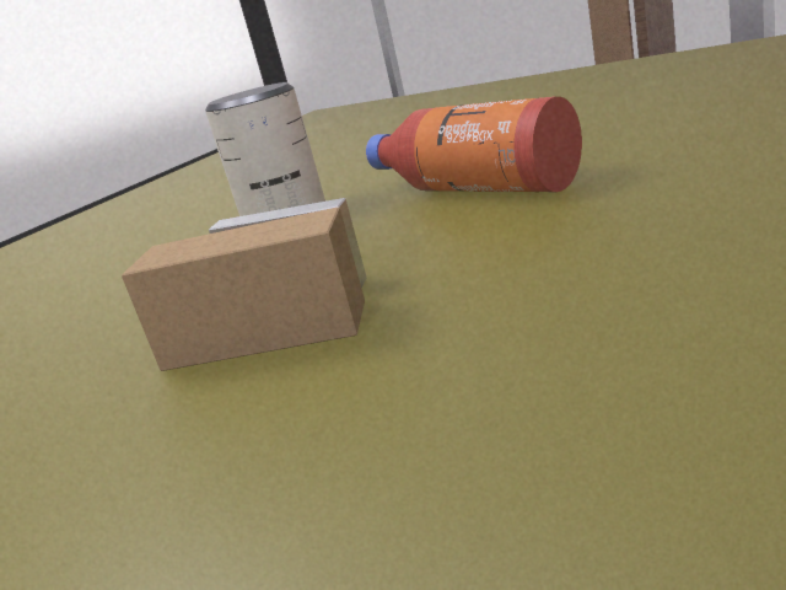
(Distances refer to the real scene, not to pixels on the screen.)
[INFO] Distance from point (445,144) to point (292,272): 22.0 centimetres
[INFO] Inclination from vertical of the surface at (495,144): 19 deg
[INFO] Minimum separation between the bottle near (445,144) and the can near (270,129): 4.5 centimetres
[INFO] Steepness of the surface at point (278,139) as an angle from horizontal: 90 deg
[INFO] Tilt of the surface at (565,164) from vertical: 0 deg
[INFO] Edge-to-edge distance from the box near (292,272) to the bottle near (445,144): 15.9 centimetres
